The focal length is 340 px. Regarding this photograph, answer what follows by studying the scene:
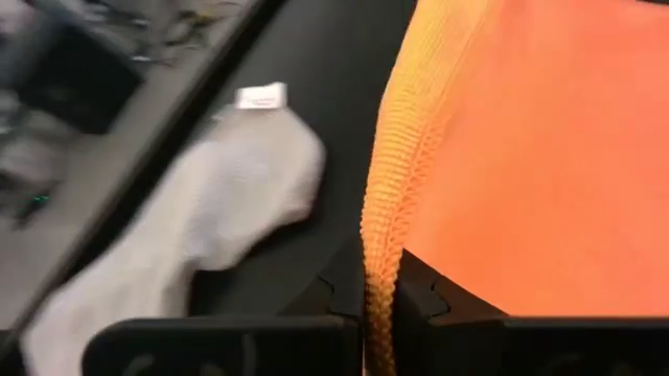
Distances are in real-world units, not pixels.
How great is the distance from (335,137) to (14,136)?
293.0cm

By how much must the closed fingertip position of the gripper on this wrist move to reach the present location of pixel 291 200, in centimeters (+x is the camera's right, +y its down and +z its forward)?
(-4.9, -1.1, 17.6)

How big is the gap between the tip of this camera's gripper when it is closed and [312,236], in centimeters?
18.7

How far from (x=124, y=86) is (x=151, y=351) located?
2616 mm

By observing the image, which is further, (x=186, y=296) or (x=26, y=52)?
(x=26, y=52)

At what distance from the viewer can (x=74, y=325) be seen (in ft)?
1.12

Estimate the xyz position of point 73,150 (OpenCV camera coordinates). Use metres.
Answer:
(-1.779, -0.268, 2.258)

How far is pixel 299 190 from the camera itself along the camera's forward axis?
0.952 feet

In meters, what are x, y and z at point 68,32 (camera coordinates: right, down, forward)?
(-1.495, -0.878, 1.861)

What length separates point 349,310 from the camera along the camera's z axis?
0.06 meters

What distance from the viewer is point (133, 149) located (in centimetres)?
200.1

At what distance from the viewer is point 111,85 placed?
2102 millimetres

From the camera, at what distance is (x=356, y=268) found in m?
0.08

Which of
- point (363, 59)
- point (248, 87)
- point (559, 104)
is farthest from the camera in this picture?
point (248, 87)

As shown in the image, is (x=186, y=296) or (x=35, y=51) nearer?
(x=186, y=296)

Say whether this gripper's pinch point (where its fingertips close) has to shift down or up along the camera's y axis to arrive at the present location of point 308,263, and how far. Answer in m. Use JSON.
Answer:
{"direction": "down", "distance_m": 0.042}

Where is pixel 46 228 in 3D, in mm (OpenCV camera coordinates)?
(-1775, 230, 2042)

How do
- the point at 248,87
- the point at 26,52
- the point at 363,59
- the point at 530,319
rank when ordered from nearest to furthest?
the point at 530,319 → the point at 363,59 → the point at 248,87 → the point at 26,52

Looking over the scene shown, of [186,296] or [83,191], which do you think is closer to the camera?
[186,296]

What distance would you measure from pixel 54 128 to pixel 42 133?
0.17m

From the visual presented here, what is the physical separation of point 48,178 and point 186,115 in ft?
8.34

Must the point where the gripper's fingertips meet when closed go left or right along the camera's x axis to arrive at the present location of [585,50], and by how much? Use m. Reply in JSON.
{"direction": "right", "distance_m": 0.173}

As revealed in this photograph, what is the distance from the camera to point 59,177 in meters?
2.20

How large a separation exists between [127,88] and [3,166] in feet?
3.91

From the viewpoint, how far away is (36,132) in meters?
2.48

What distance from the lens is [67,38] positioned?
6.117ft

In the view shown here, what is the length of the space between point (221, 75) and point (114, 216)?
212mm
